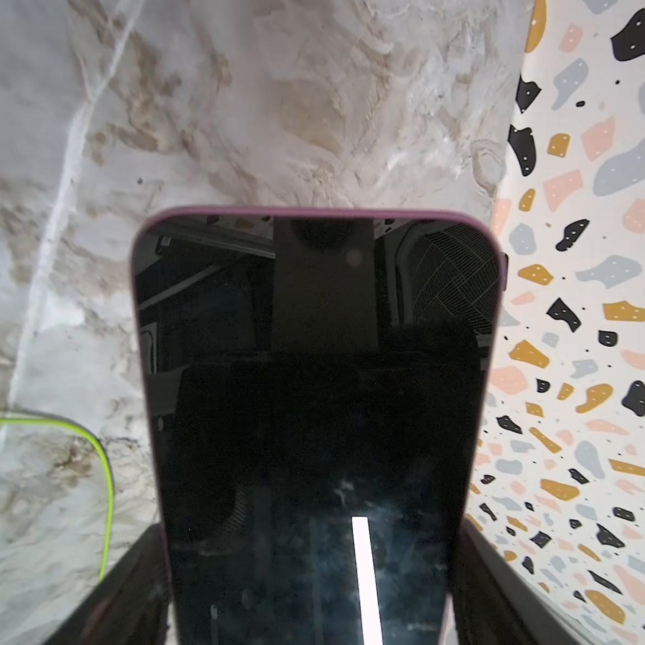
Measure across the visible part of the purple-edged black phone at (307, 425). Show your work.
True span ≈ 7.1 cm
Edges: (148, 425), (480, 425)
Span in the image = 480 − 148 = 332 px
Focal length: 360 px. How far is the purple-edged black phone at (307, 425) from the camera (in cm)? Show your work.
Depth = focal length × true span / span in the image = 360 × 7.1 / 332 = 7.7 cm
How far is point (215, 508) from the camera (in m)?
0.083
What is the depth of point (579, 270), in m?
0.429
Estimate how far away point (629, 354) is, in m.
0.432
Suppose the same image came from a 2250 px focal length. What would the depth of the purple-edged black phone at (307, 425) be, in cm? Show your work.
Depth = focal length × true span / span in the image = 2250 × 7.1 / 332 = 48.1 cm
